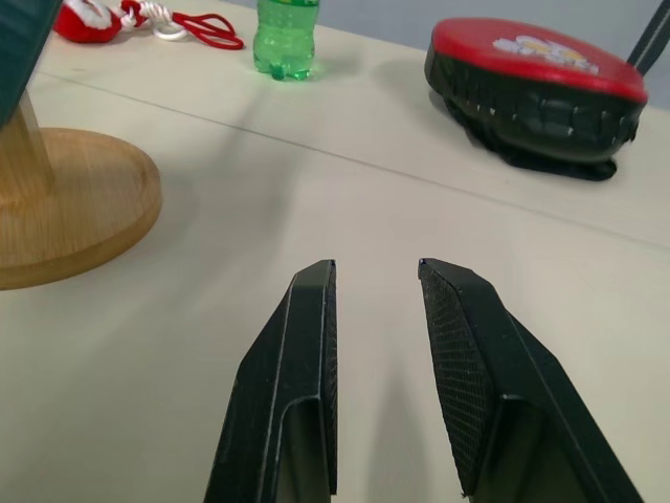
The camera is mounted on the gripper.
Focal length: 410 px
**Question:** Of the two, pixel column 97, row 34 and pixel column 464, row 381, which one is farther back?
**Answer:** pixel column 97, row 34

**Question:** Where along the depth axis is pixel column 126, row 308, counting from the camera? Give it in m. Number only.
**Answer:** 0.177

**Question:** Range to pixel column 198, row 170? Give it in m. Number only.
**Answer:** 0.272

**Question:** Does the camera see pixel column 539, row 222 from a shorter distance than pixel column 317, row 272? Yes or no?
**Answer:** no

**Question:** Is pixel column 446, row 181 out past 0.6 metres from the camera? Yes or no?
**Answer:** no

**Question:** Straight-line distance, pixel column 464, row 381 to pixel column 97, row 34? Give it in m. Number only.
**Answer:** 0.484

